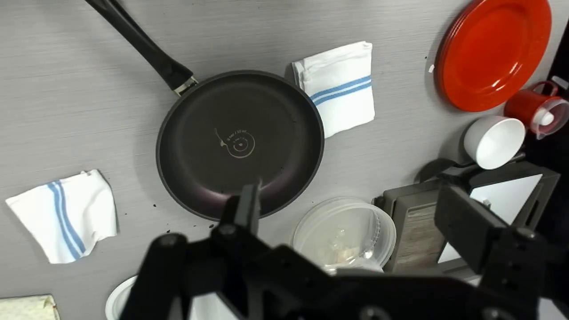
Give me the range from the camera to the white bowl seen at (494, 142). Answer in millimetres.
738 millimetres from the camera.
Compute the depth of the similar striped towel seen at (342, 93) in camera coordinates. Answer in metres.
Estimated at 0.624 metres.
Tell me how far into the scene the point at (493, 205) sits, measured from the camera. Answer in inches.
The camera is 30.9 inches from the point at (493, 205).
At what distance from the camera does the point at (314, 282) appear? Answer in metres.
It's 0.084 metres away.
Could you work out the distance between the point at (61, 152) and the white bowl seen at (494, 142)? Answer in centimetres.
Looks like 87.6 centimetres.
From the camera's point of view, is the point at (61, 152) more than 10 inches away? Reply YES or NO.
YES.
